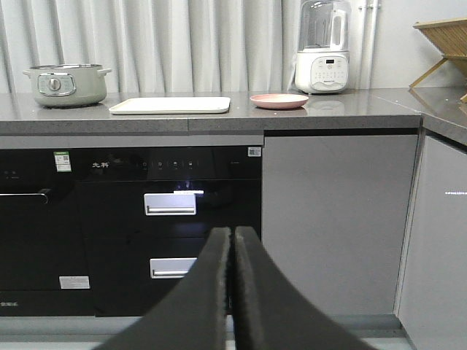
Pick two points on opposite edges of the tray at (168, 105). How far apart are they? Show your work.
Actual size ≈ 39.4 cm
Endpoints: (114, 106), (229, 104)
Size in pixels = √((229 − 114)² + (106 − 104)²) = 115 px
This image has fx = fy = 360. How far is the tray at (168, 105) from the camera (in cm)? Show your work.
Distance = focal length × actual size / size in pixels = 360 × 39.4 / 115 = 123.3 cm
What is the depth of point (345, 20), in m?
1.41
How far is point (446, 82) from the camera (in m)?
1.63
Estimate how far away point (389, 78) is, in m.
1.64
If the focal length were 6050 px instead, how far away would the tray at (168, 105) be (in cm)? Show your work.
Distance = focal length × actual size / size in pixels = 6050 × 39.4 / 115 = 2072.8 cm
